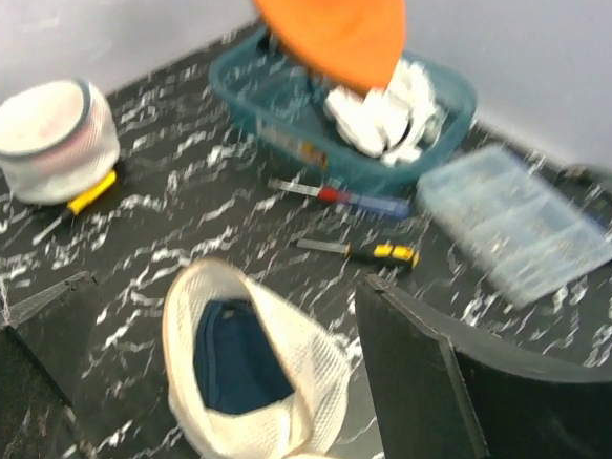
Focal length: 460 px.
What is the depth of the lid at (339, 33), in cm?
36.6
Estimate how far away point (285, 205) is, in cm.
63.2
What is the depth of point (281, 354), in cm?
38.9
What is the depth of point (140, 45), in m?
0.81
